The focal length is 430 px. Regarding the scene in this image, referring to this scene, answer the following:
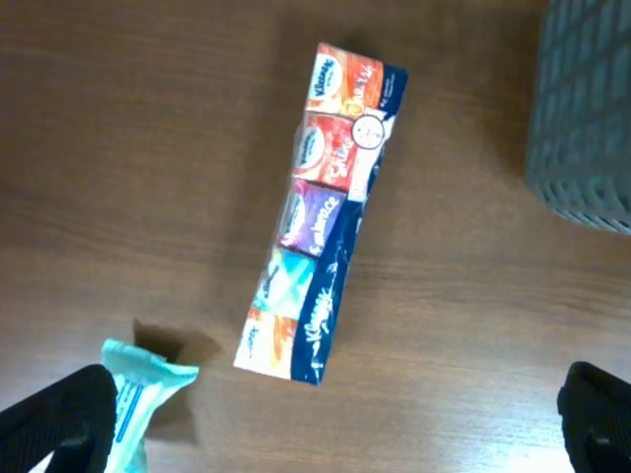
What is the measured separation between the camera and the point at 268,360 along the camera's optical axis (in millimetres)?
347

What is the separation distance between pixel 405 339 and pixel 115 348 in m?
0.26

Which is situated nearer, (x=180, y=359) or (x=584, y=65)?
(x=584, y=65)

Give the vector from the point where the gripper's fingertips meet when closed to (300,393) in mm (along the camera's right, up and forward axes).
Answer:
(-21, -115, 311)

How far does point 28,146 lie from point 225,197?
182 millimetres

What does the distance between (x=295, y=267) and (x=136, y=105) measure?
0.21 meters

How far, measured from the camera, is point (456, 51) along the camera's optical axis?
0.38m

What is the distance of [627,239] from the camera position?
1.250ft

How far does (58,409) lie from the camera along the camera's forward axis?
2.97 inches

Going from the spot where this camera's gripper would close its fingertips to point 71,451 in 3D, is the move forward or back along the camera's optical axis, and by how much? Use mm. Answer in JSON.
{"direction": "back", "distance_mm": 18}

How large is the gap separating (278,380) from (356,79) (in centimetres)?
27.7

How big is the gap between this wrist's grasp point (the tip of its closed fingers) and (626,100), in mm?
208

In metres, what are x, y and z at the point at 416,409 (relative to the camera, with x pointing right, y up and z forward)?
(0.097, -0.166, 0.401)

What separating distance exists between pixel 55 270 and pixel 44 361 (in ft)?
0.29

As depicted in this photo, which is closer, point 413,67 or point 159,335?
point 413,67

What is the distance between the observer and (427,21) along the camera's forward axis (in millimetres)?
380

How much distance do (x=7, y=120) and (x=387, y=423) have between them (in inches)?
17.53

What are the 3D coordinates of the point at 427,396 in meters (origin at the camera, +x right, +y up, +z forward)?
(0.108, -0.153, 0.400)

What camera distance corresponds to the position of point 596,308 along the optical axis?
0.39 metres

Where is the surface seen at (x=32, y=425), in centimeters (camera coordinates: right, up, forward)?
(-4.4, -3.0, 7.0)

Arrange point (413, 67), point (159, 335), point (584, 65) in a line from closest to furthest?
point (584, 65), point (413, 67), point (159, 335)

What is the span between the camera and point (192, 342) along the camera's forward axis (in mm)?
408

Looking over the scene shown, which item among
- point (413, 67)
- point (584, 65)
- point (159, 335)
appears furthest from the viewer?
point (159, 335)

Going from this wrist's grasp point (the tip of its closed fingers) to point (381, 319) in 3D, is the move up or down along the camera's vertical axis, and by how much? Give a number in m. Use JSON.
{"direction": "down", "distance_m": 0.044}

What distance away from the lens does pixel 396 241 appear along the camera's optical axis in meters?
0.39

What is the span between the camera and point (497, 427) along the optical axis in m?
0.40

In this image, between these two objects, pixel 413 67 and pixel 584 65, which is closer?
pixel 584 65
